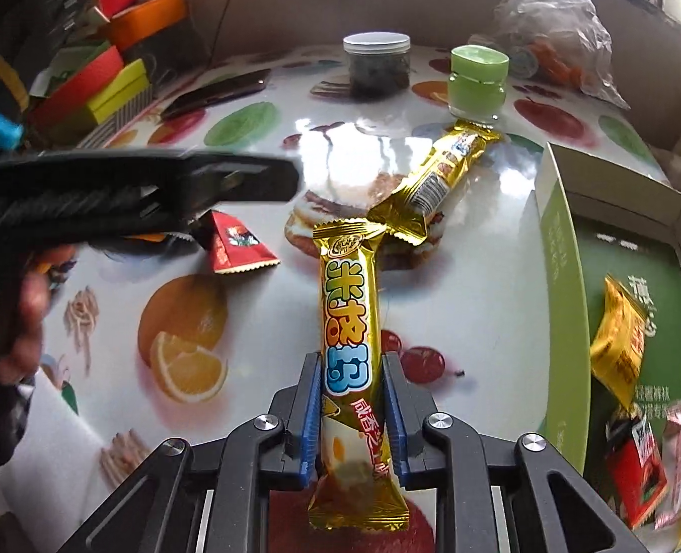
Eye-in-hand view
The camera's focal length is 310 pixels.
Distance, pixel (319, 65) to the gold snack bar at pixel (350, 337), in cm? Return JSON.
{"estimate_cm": 42}
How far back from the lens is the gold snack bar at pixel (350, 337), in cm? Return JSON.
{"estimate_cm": 11}
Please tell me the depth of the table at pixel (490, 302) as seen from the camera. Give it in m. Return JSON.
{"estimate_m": 0.14}
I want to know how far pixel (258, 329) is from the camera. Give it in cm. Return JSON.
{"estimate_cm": 15}
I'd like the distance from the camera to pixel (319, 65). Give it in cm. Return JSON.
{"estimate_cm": 37}
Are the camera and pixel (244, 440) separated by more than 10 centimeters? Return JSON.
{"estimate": false}
